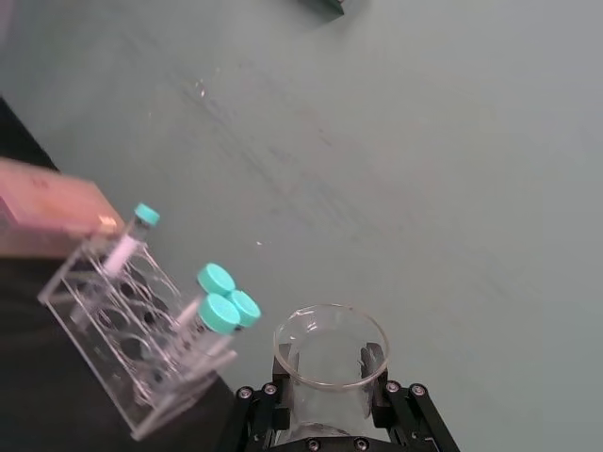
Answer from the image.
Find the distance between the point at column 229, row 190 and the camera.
Depth: 75.4 centimeters.
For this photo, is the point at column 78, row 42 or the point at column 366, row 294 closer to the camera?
The point at column 366, row 294 is closer to the camera.
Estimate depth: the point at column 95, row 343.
Roughly 32.8 centimeters.
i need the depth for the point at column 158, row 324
Maybe 34.1 centimeters.
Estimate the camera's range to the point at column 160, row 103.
The camera is 82.4 centimeters from the point at column 160, row 103.
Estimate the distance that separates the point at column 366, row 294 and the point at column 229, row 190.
Looks like 33.8 centimeters.
